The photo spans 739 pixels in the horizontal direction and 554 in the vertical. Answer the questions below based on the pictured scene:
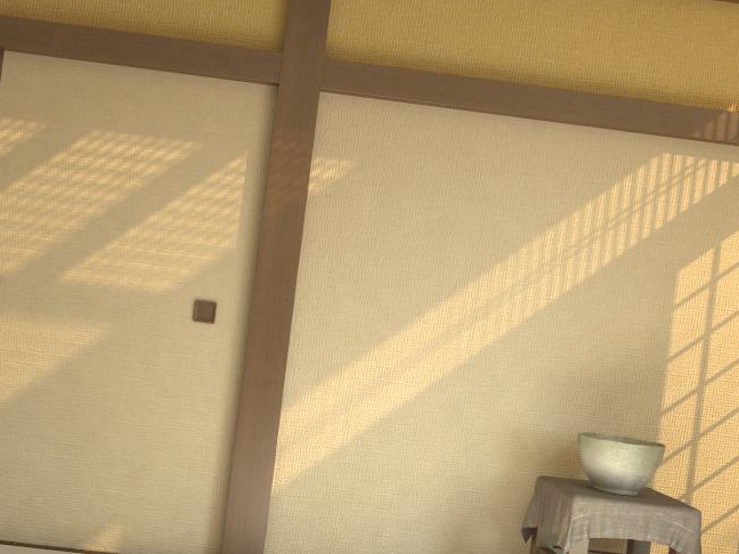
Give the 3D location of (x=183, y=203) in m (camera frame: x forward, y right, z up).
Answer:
(4.63, -0.86, 0.34)

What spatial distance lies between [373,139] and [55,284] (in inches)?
63.6

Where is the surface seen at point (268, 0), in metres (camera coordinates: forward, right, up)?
(4.70, -0.47, 1.28)

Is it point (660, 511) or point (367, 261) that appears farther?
point (367, 261)

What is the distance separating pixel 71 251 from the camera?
4560mm

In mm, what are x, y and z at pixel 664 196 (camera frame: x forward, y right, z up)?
(4885, 1378, 376)

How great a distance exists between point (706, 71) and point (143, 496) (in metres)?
3.30

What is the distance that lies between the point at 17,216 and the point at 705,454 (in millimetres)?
3388

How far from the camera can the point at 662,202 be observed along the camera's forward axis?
4.89 meters

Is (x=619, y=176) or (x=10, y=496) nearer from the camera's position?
(x=10, y=496)

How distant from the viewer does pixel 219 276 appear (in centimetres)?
464

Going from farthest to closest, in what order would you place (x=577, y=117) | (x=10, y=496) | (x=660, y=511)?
(x=577, y=117)
(x=10, y=496)
(x=660, y=511)

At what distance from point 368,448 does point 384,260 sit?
2.87 feet

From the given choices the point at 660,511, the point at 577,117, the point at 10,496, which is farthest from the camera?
the point at 577,117

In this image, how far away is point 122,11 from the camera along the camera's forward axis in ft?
15.2

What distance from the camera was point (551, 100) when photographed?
15.7ft

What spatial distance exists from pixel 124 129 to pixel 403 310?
1535mm

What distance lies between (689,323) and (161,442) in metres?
2.53

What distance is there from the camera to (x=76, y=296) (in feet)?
14.9

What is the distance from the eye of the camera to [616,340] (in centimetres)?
484

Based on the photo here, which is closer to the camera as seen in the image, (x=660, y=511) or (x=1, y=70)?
(x=660, y=511)

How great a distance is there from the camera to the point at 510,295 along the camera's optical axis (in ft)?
15.7

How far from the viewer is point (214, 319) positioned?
462cm
